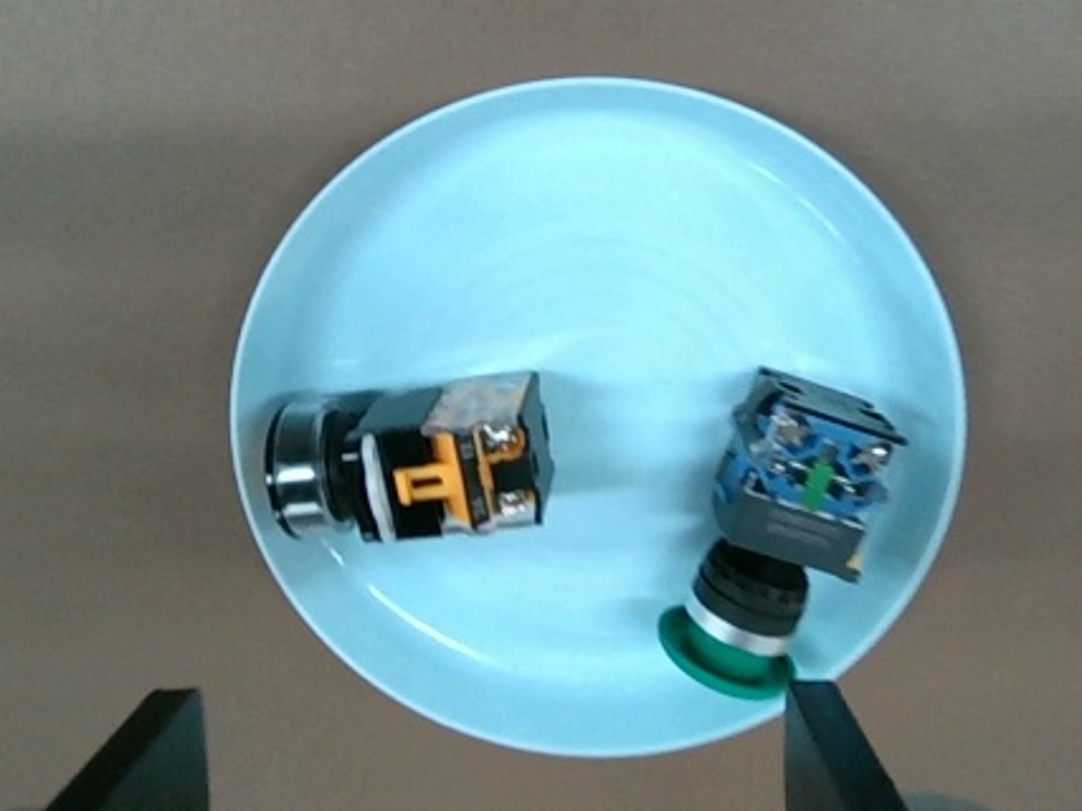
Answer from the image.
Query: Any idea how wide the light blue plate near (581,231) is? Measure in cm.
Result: about 18.6 cm
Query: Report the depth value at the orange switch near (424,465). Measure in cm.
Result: about 23.5 cm
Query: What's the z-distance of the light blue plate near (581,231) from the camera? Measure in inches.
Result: about 9.9 in
